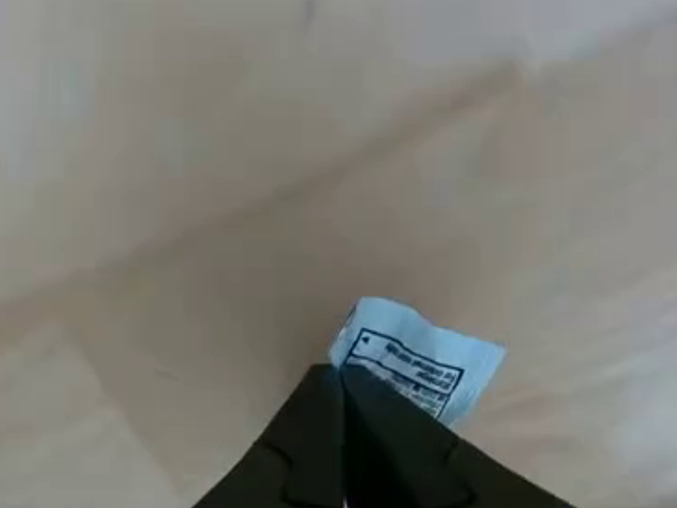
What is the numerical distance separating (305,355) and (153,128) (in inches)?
1.92

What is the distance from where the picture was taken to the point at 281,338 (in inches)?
4.31

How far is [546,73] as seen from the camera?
10.8cm

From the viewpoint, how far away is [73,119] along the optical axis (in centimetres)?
9.0

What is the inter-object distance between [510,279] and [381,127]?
3.9 cm

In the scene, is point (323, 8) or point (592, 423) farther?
point (592, 423)

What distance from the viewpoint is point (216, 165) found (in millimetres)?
98

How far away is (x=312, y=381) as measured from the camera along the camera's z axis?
0.096 metres

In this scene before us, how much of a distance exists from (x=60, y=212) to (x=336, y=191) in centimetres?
4.6

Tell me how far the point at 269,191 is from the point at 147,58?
0.028 m

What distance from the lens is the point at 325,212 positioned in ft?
0.344

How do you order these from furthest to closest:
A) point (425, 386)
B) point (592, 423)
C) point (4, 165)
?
point (592, 423) → point (425, 386) → point (4, 165)

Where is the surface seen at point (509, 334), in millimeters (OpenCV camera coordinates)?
(33, 16, 121)

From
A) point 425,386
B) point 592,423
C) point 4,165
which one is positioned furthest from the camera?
point 592,423

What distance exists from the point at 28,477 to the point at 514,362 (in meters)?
0.097

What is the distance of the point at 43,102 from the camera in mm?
89

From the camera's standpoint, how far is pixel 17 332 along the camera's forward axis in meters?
0.097

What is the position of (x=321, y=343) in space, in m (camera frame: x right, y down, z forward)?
(-0.003, 0.017, 0.112)

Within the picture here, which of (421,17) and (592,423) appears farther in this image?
(592,423)

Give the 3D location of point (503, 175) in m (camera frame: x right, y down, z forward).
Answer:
(0.029, -0.014, 0.111)

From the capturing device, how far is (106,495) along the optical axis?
110 mm
